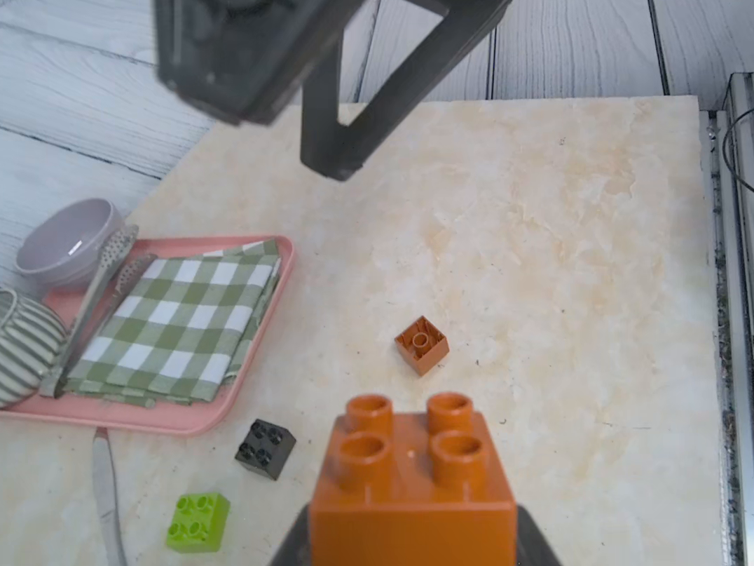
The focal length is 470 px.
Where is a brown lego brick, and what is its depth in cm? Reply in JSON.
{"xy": [414, 501], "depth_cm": 6.6}
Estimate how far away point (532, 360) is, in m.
0.364
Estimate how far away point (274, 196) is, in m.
0.569
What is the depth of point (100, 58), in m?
0.635
